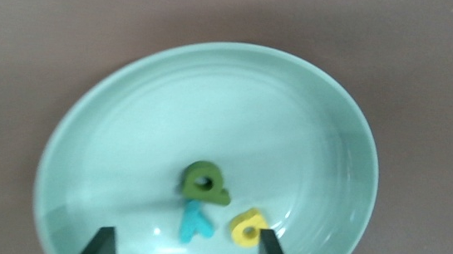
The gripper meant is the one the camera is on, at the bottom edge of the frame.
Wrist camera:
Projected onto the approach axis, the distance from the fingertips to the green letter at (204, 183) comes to 43 mm.
